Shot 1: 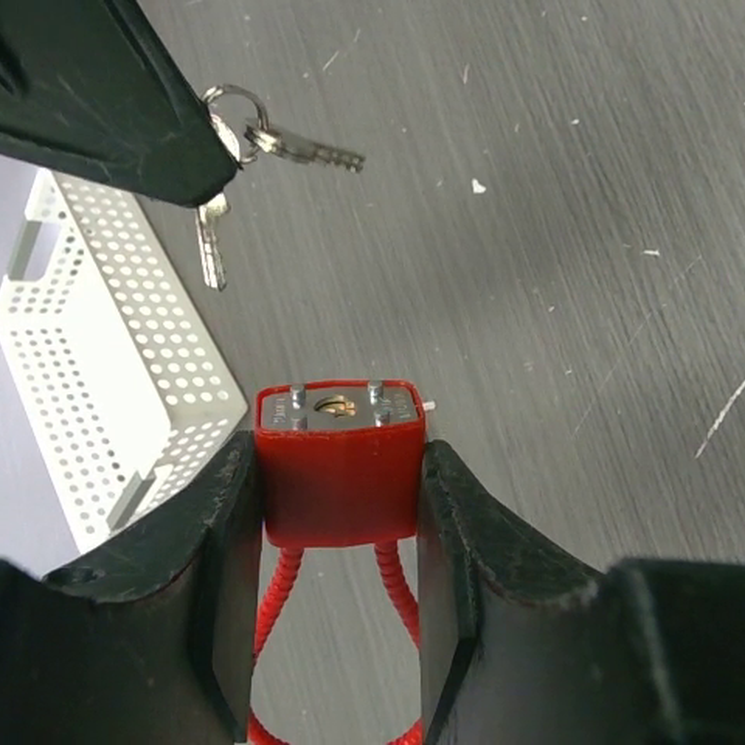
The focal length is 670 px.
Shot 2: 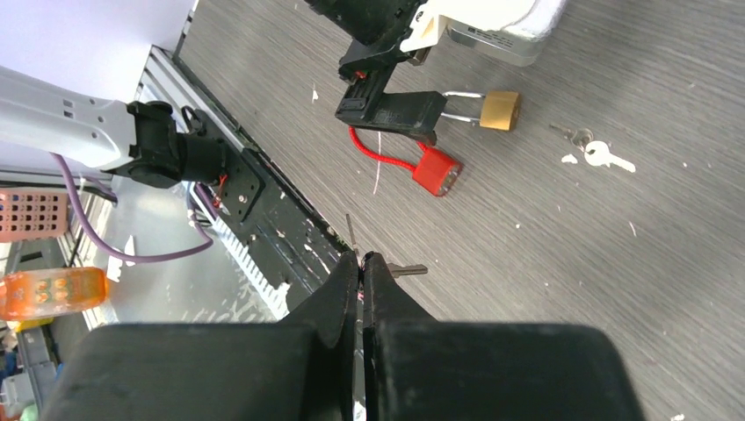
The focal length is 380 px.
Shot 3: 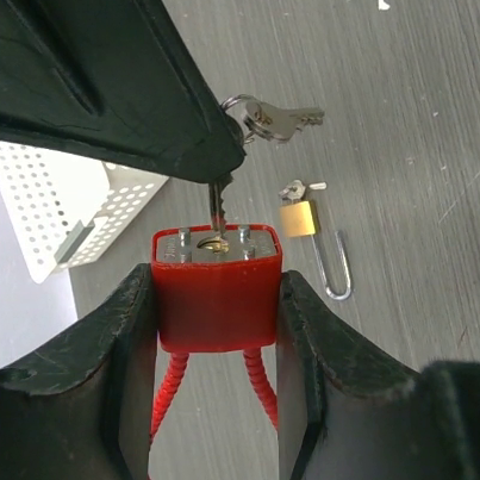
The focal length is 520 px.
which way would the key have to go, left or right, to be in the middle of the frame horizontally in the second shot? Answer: left
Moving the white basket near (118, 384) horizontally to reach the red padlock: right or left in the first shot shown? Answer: right
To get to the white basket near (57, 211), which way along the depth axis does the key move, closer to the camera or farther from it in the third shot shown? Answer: farther
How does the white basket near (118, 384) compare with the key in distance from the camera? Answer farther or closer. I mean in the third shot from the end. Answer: farther
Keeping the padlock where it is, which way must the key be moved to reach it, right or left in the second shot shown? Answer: left
